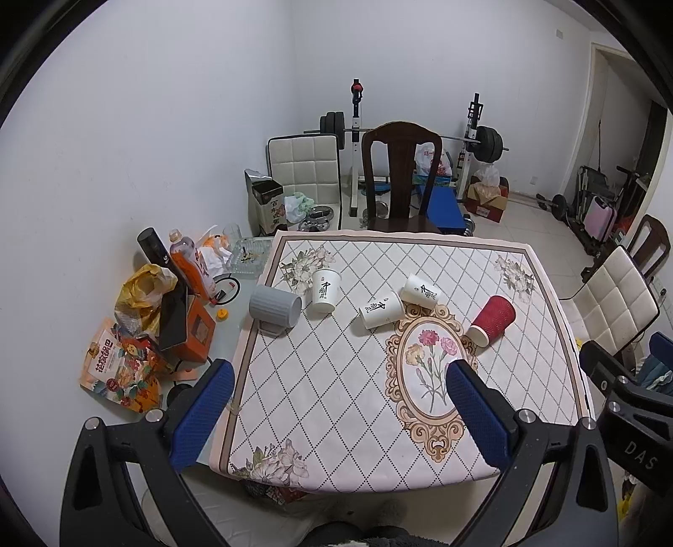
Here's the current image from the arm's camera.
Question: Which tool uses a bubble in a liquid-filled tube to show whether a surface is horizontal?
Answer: A spirit level

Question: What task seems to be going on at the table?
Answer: Handling or tidying cups

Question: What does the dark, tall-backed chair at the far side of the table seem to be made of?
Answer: It seems to be made of dark, polished wood.

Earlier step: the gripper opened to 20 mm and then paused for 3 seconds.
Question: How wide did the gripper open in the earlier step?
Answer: It opened to 20 mm.

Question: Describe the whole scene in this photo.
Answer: A table with a floral, diamond-patterned cloth holds several cups, some of them tipped over, with dark gripper arms reaching in from the near edge. Bags, bottles and boxes are crowded to the left of the table. Behind it are chairs and a barbell on a rack in a white-walled room.

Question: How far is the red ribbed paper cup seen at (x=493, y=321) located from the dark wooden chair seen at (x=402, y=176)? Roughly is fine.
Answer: 0.99 metres

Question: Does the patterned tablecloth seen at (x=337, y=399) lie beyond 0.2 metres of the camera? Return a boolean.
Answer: true

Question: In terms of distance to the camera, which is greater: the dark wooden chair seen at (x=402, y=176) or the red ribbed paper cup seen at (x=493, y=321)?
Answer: the dark wooden chair

